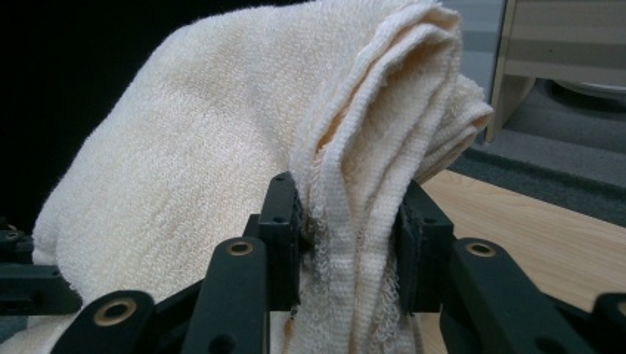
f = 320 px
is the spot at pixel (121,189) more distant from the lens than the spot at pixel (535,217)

no

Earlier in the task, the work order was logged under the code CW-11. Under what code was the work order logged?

The work order was logged under CW-11.

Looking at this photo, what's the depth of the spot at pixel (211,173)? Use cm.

9.8

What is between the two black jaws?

A bunched part of a cream towel is between the two black jaws.

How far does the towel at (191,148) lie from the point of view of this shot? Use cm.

10.1

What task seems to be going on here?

Gripping or folding a towel

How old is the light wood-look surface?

I can't tell its age from the photo.

